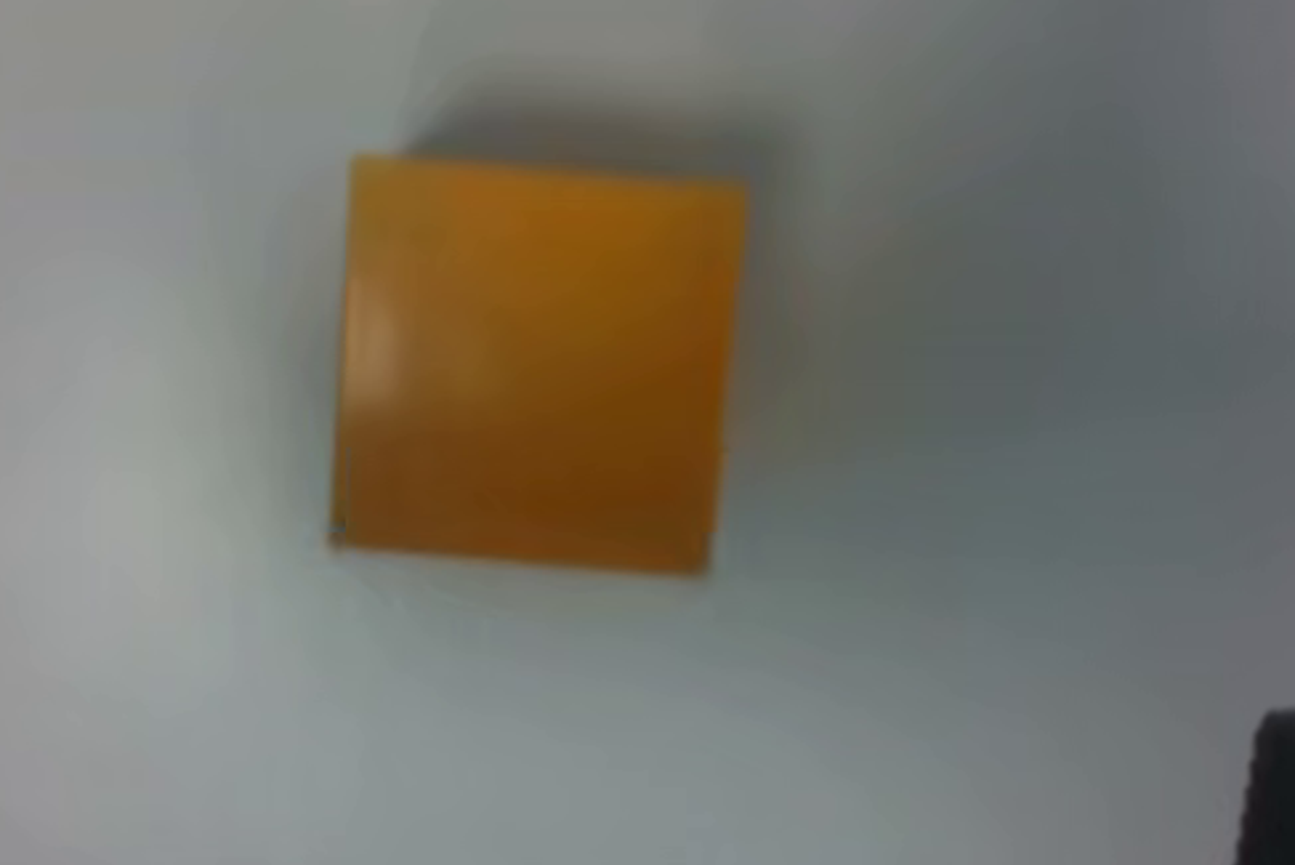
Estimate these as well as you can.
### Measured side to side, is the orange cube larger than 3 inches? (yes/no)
no

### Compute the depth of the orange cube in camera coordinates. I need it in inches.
6.2 inches

